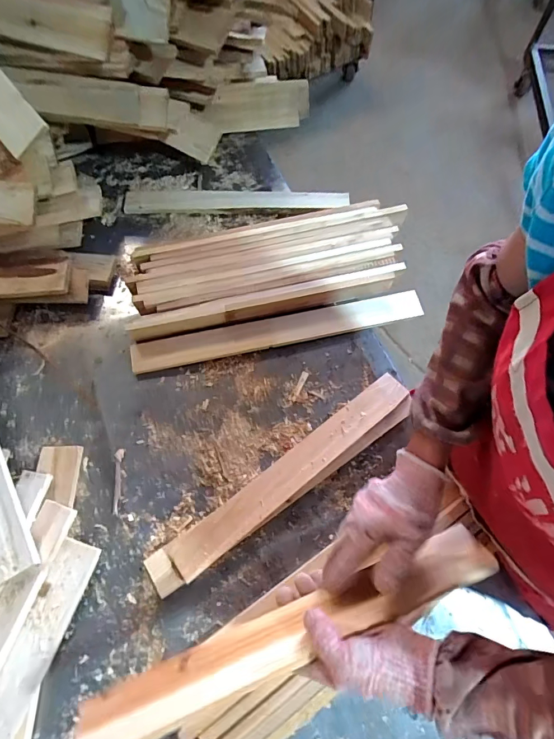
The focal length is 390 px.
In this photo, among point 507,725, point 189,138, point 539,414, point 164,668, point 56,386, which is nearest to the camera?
point 539,414

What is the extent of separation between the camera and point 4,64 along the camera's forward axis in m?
0.703

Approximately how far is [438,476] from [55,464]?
58.9cm

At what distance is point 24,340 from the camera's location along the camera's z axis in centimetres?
72.9

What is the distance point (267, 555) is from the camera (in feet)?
1.928

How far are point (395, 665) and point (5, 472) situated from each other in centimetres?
58.8

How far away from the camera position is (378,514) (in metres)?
0.418

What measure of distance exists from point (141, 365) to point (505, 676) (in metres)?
0.636

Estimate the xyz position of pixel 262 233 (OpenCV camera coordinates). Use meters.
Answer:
(-0.029, -0.265, 0.751)

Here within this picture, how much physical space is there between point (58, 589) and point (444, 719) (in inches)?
19.96

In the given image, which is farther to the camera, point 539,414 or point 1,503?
point 1,503

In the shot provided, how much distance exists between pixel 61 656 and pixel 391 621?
18.44 inches

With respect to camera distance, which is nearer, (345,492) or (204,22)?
(345,492)

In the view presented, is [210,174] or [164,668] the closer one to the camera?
[164,668]

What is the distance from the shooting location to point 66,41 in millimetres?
690

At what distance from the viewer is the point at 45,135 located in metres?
0.688

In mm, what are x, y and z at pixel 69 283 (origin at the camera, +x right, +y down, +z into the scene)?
(-393, -163, 732)

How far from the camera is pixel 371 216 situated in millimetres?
761

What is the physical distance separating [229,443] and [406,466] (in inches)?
12.46

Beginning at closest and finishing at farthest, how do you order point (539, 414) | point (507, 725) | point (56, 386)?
point (539, 414), point (507, 725), point (56, 386)

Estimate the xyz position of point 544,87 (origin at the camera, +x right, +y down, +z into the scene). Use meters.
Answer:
(1.123, -1.184, 1.625)

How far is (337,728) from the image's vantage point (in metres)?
0.517

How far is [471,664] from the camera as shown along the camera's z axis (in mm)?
348
